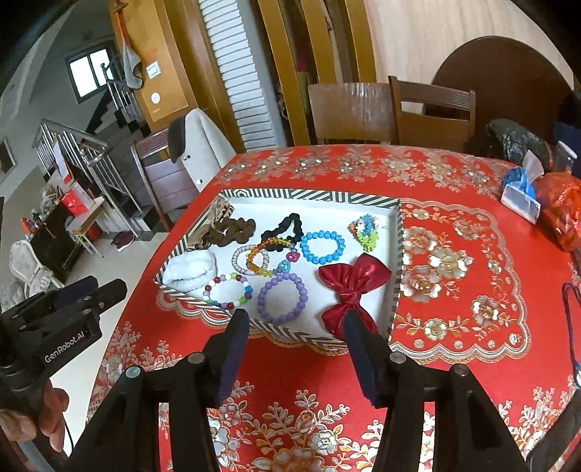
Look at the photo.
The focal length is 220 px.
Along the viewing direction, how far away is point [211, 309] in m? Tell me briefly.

The depth is 0.258 m.

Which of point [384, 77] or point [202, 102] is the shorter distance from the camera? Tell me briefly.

It's point [384, 77].

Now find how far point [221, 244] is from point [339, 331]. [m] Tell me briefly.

It's about 0.232 m.

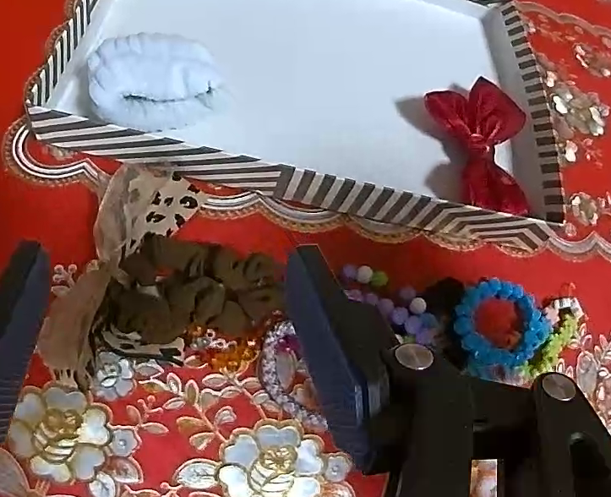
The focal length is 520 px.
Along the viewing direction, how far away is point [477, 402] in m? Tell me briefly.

The depth is 0.086 m.

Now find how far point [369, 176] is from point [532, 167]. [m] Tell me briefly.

It's about 0.121 m.

